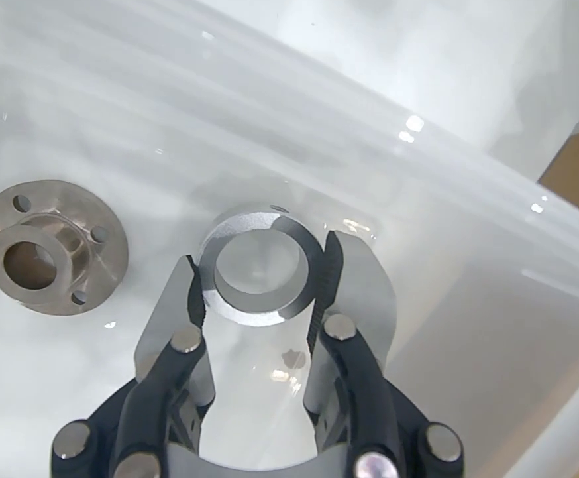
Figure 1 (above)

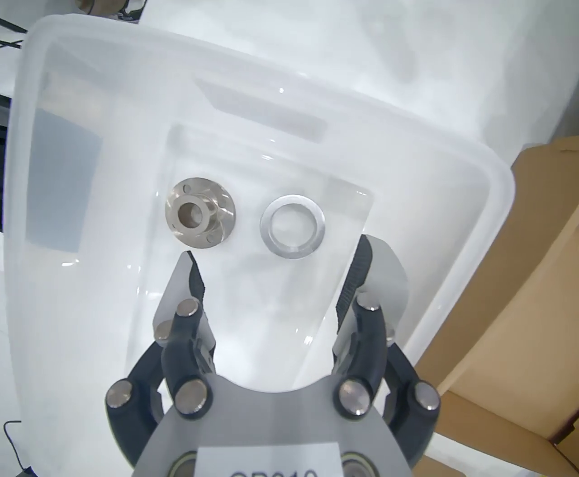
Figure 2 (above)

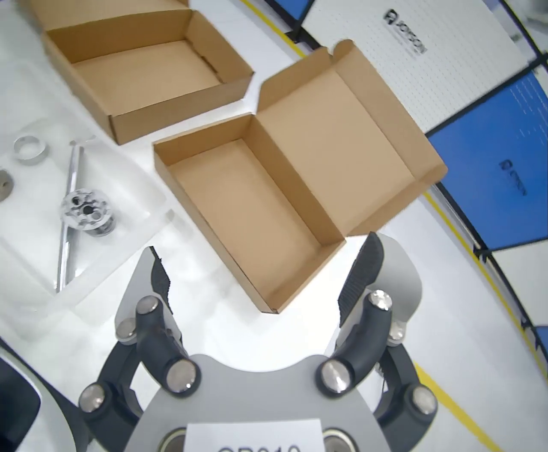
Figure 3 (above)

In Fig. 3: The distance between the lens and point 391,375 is 7.2 cm.
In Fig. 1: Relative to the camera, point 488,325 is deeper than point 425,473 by 7.8 cm.
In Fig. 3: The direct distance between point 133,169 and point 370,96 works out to 47.3 cm.
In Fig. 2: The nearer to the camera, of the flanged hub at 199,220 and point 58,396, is the flanged hub at 199,220.
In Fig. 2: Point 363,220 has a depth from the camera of 17.4 cm.
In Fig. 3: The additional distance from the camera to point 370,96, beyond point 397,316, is 32.3 cm.
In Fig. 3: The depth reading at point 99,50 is 35.6 cm.
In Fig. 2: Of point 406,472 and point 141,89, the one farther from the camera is point 141,89.
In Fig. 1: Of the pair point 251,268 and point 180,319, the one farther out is point 251,268.
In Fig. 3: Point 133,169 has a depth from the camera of 33.4 cm.
